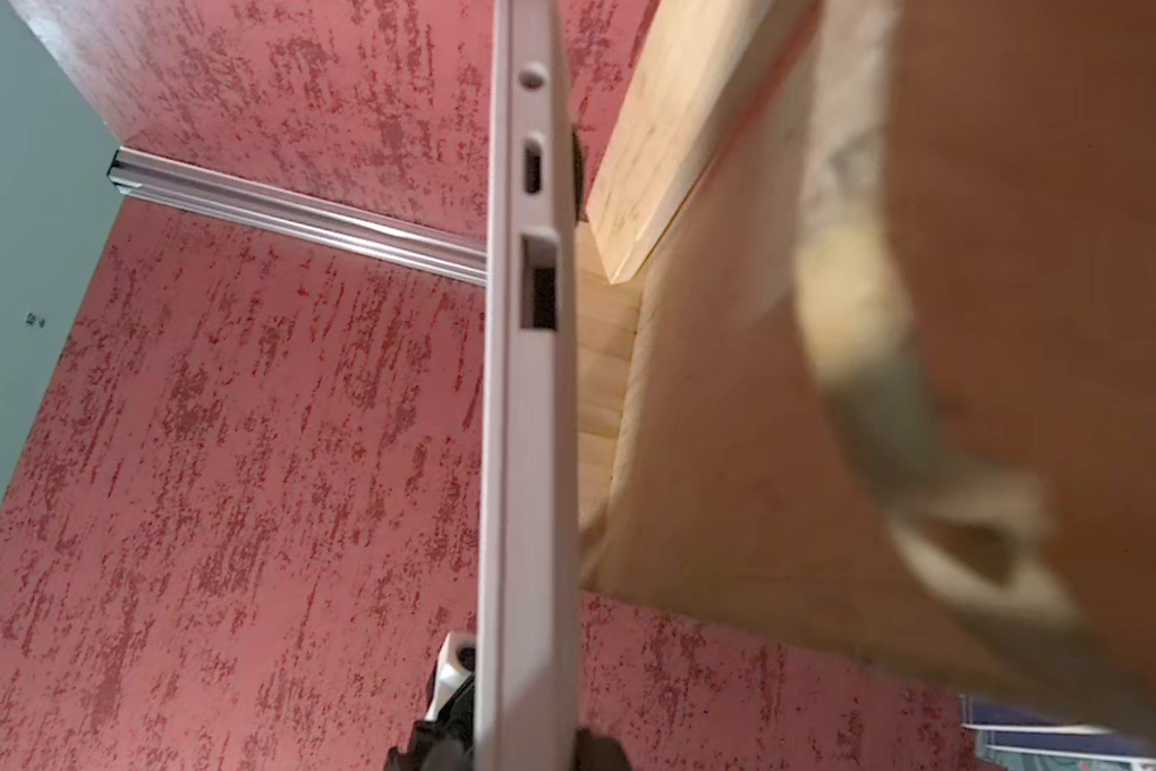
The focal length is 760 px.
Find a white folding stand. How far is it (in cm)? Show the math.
Position in the image: (525, 558)
Opposite edges: (482, 513), (576, 515)
Size in pixels = √((576 - 482)² + (515 - 513)²) = 94 px
Actual size ≈ 1.0 cm
Depth = focal length × actual size / size in pixels = 760 × 1.0 / 94 = 8.1 cm
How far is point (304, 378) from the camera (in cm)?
80.9
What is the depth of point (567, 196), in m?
0.09
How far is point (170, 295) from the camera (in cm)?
81.9
